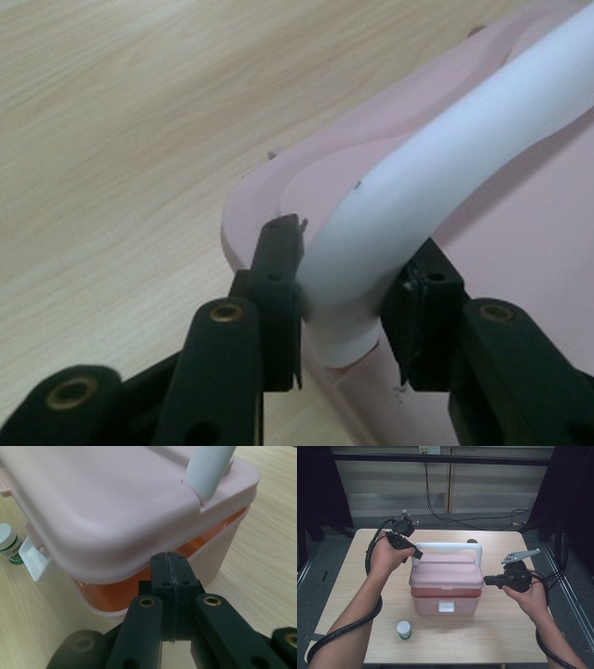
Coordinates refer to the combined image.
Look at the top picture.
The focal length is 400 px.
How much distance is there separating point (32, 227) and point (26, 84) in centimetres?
11.7

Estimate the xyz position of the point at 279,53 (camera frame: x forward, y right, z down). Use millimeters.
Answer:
(349, -15, -147)

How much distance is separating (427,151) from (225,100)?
28.1 cm

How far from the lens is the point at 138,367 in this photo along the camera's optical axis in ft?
0.901

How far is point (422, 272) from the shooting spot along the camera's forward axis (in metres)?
0.079

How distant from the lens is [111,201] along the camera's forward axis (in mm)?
300

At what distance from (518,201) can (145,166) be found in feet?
0.849

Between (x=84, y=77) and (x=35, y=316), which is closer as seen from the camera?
(x=35, y=316)

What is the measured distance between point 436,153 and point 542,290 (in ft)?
0.272

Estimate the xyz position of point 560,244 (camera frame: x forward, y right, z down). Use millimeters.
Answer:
(140, 93, 8)

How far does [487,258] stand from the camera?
13.5 cm

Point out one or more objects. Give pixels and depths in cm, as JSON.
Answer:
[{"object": "white bar", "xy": [425, 187], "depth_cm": 7.8}]

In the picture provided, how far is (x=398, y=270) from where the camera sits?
0.282 ft

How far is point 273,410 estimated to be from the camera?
10.89 inches

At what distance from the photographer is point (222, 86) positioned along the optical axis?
33.5cm

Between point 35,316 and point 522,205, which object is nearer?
point 522,205

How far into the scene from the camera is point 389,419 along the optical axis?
99mm

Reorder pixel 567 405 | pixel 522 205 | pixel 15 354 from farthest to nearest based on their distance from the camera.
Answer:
pixel 15 354, pixel 522 205, pixel 567 405
